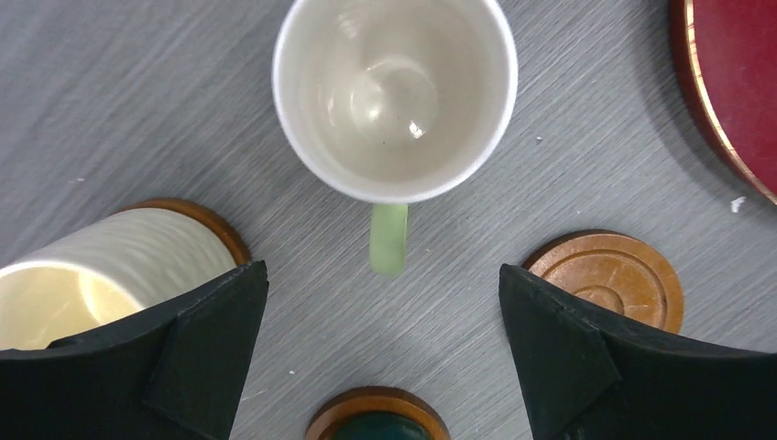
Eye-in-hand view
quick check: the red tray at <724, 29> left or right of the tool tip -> right
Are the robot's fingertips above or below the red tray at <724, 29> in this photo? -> below
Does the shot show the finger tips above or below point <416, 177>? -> below
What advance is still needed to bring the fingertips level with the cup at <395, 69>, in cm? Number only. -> 12.8
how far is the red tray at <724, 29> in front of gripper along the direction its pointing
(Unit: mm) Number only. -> 143
